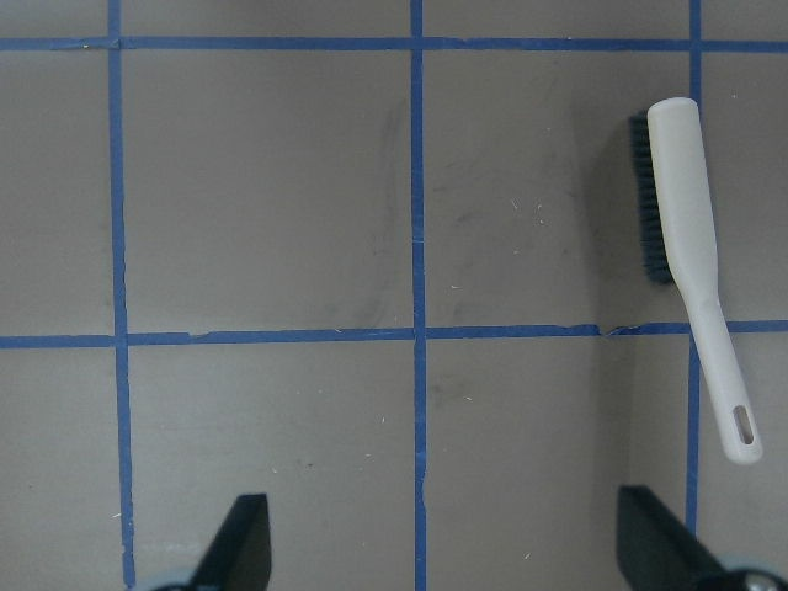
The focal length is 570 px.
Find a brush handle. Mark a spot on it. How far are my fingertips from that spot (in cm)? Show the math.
Where the fingertips would meet: at (439, 503), depth ≈ 16.0 cm
Brush handle: at (740, 436), depth ≈ 40.5 cm
Forward = object depth - fingertip depth = 40.5 - 16.0 = 24.5 cm
Right of the fingertips ≈ 23.3 cm
Down from the fingertips ≈ 4.1 cm
Straight-line distance = √(forward² + right² + down²) = √(24.5² + 23.3² + 4.1²) = 34.1 cm
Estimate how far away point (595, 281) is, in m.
0.479
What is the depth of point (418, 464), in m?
0.481
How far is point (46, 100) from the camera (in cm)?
44.8
